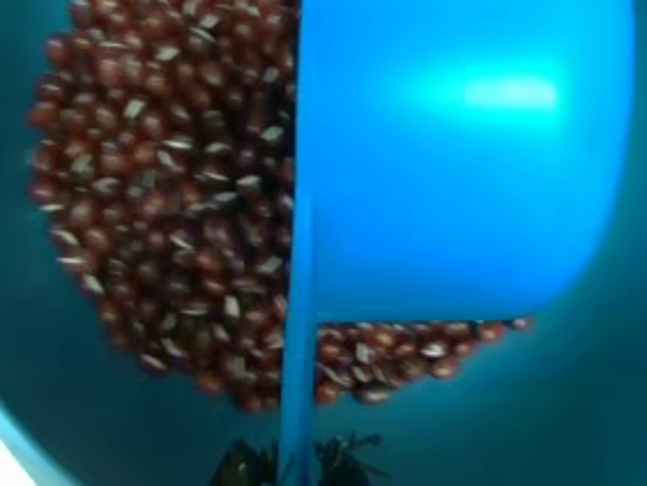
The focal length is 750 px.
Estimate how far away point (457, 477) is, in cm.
15.8
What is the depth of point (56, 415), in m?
0.132
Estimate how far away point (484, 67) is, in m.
0.100
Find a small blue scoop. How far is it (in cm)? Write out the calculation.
Location: (468, 14)
Edges: (298, 165), (617, 181)
Span in the image = √((617 - 298)² + (181 - 165)²) = 319 px
Actual span ≈ 4.6 cm
Distance = focal length × actual span / span in the image = 750 × 4.6 / 319 = 10.8 cm
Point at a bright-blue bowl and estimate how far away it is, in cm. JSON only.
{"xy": [535, 447], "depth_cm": 15.8}
